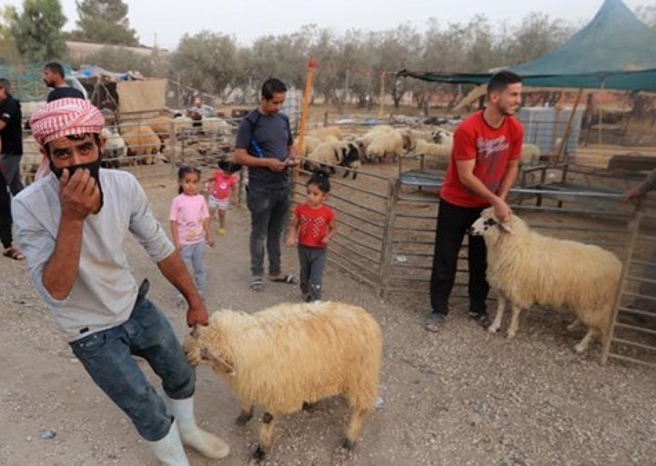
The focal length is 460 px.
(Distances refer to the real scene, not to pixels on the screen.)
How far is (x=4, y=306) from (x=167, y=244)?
3545 mm

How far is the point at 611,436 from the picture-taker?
316 centimetres

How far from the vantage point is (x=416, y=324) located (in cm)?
473

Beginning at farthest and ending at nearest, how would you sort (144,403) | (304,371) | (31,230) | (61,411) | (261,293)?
1. (261,293)
2. (61,411)
3. (304,371)
4. (144,403)
5. (31,230)

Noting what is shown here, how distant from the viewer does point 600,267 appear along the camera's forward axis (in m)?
4.11

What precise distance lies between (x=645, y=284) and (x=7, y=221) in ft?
23.8

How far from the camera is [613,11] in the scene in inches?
385

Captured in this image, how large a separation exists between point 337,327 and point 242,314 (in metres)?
0.61

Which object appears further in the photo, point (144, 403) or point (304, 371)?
point (304, 371)

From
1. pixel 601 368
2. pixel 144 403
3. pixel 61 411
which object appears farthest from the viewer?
pixel 601 368

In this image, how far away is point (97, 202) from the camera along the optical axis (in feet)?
5.86

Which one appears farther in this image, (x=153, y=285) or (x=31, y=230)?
(x=153, y=285)

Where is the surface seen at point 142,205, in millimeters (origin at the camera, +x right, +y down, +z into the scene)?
(-893, -132, 2233)

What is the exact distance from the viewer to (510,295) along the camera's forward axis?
173 inches

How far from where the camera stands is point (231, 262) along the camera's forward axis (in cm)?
631

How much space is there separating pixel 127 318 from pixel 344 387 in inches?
56.8

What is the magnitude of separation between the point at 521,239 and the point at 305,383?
2.65m

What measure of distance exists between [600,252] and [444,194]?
61.0 inches

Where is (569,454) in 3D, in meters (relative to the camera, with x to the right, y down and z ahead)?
(1.61, 1.47, 2.99)

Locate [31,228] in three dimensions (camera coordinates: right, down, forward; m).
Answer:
(-1.20, -0.02, 1.87)

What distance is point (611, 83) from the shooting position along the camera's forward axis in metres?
8.20

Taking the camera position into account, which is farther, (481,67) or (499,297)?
(481,67)

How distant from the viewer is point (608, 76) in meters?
7.65
